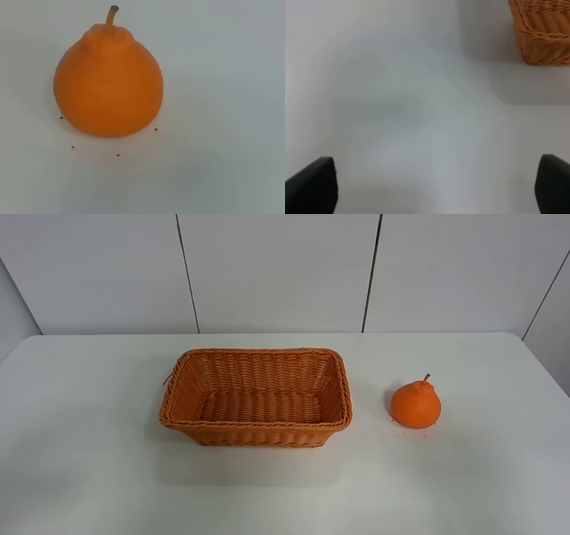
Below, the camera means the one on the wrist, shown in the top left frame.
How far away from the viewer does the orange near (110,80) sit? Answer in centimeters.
46.0cm
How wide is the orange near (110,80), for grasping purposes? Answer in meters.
0.083m
